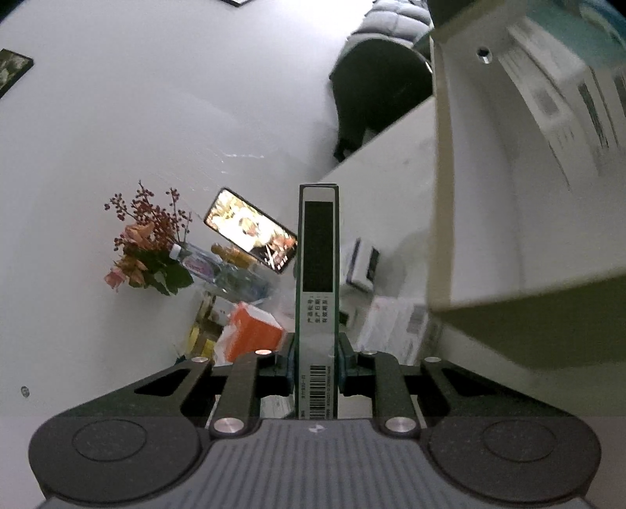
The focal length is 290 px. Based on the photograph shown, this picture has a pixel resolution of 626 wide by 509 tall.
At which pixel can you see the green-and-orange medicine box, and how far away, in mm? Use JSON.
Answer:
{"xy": [318, 274], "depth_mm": 122}

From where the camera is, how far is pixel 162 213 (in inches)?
22.98

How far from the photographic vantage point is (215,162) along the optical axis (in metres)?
0.80

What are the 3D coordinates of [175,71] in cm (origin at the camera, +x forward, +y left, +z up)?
(77.2, 49.8, 70.5)

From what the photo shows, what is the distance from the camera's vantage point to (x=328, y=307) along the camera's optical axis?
120mm

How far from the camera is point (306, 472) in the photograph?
4.2cm

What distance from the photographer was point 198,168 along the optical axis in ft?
2.52

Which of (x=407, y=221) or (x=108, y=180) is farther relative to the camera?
(x=108, y=180)

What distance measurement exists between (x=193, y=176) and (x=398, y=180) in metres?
0.61

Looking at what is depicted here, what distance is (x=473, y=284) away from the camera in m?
0.12

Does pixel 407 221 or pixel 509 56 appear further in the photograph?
pixel 407 221

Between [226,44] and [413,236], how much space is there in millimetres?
1188

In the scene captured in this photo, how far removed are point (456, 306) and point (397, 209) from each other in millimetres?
285

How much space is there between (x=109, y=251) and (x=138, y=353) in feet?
0.86

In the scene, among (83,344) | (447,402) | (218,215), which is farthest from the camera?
(83,344)

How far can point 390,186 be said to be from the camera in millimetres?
391

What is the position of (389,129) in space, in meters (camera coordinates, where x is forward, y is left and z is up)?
(0.472, -0.133, 0.253)

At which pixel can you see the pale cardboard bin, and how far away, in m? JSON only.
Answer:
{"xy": [489, 176], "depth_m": 0.166}

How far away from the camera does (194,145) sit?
2.540ft
